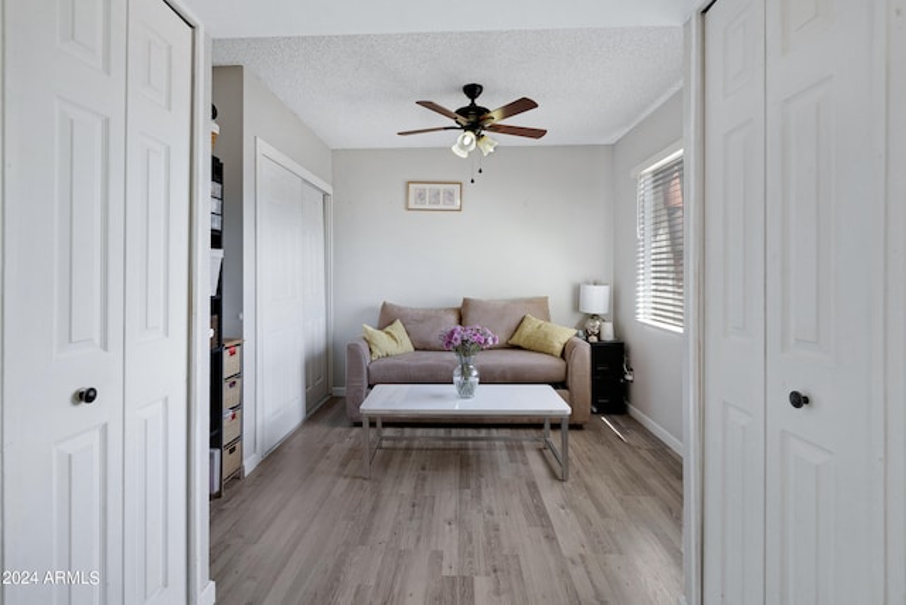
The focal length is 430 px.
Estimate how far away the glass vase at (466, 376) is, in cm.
294.9
